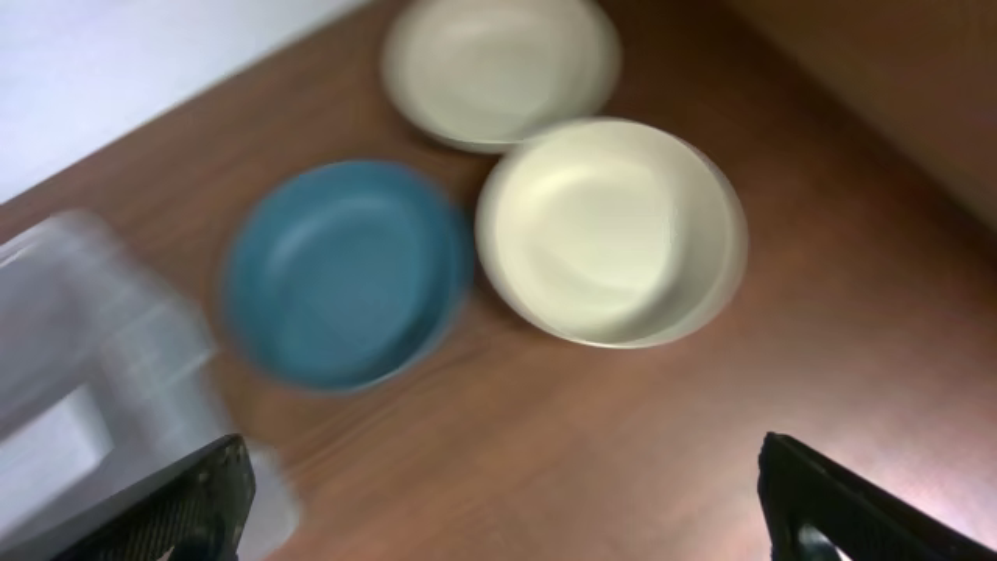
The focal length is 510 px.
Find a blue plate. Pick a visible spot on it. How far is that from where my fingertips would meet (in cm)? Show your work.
Where the fingertips would meet: at (492, 464), depth ~ 9.5 cm
Blue plate: at (351, 262), depth ~ 46.4 cm
Ahead = object depth - fingertip depth = 46.4 - 9.5 = 36.9 cm
Right of the fingertips ~ -13.1 cm
Down from the fingertips ~ -4.9 cm
Total distance = sqrt(ahead**2 + right**2 + down**2) = sqrt(36.9**2 + (-13.1)**2 + (-4.9)**2) = 39.5 cm
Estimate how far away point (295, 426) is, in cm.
42.3
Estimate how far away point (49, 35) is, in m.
0.439
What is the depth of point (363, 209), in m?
0.472
